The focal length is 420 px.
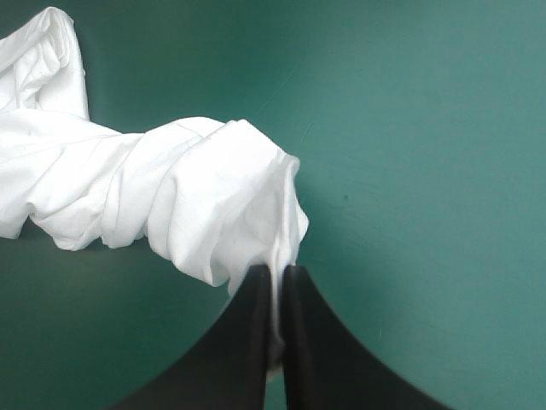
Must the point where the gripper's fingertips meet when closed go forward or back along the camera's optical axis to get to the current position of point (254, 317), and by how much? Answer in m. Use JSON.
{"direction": "back", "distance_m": 0.033}

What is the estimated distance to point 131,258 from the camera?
35.7cm

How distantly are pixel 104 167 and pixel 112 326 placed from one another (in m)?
0.131

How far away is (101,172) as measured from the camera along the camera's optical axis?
0.336 metres

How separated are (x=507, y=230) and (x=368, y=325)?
4.77 inches

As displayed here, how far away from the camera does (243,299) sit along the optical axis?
3.83 inches

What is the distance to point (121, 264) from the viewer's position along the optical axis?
1.175 feet

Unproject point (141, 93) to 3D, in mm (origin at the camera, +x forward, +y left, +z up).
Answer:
(383, 118, 83)

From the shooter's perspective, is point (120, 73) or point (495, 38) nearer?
point (495, 38)

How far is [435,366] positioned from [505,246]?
0.099 meters

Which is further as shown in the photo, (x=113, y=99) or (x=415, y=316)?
(x=113, y=99)

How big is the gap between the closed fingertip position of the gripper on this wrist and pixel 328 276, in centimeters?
21.0

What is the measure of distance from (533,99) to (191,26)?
289 mm

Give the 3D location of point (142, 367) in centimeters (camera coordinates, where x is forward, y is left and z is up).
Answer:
(33.9, 10.3, -14.6)

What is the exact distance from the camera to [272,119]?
355 millimetres

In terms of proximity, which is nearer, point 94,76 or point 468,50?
point 468,50

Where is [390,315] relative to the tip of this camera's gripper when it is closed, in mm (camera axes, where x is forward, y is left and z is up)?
(189, -86, -64)

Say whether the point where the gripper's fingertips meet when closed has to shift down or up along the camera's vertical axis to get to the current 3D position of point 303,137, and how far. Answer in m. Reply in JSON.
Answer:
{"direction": "up", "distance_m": 0.071}

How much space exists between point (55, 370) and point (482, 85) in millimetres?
413

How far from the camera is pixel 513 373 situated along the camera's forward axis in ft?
0.951

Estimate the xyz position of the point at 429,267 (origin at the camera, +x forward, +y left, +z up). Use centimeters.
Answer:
(31.2, -11.6, -6.1)

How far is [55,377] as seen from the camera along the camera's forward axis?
352mm

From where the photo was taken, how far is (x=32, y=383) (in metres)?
0.355

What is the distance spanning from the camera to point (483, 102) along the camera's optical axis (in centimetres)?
32.5

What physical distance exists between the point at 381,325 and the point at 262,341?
25.3 cm
